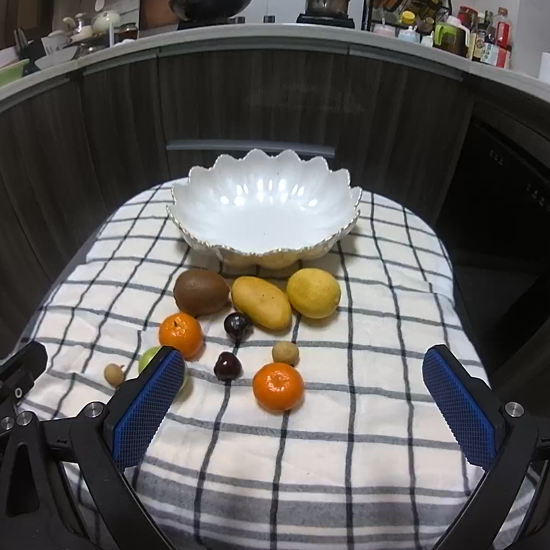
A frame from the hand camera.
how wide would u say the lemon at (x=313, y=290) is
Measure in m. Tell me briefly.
The lemon at (x=313, y=290) measures 0.060 metres across.
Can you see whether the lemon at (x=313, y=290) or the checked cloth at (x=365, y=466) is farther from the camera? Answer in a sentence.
For the lemon at (x=313, y=290) versus the checked cloth at (x=365, y=466), the deeper object is the lemon.
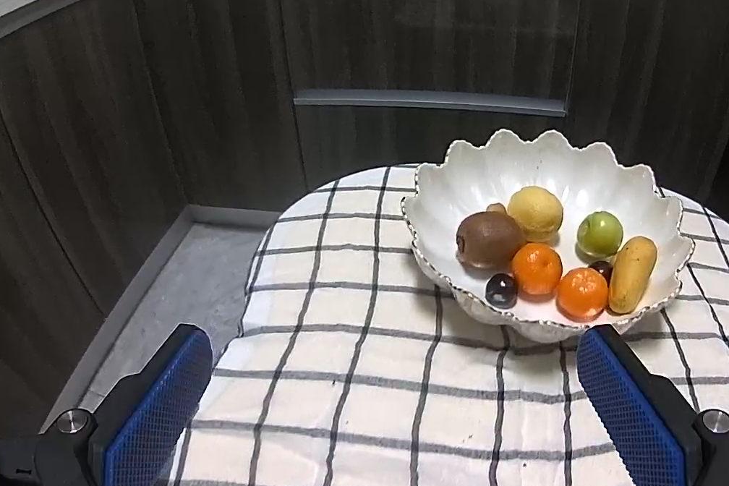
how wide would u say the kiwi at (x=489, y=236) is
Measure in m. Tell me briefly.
The kiwi at (x=489, y=236) measures 0.064 metres across.
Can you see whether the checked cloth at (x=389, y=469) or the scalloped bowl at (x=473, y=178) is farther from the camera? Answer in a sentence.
For the checked cloth at (x=389, y=469) versus the scalloped bowl at (x=473, y=178), the deeper object is the scalloped bowl.
